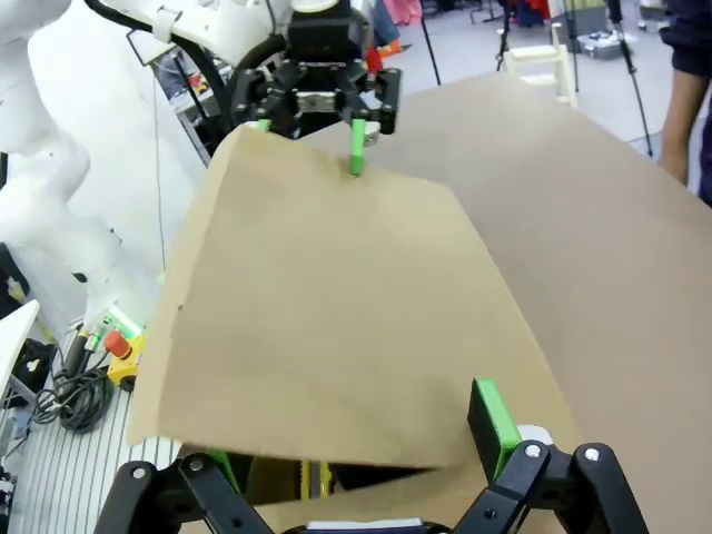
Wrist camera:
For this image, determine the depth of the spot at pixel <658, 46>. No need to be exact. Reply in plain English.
The range from the camera to the spot at pixel <658, 46> is 2302 mm.

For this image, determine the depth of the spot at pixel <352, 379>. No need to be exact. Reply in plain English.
The range from the camera to the spot at pixel <352, 379> is 146 mm.

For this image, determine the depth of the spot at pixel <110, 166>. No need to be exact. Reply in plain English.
The range from the camera to the spot at pixel <110, 166> is 1347 mm.

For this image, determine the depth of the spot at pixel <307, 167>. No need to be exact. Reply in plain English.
The range from the camera to the spot at pixel <307, 167> is 247 mm.

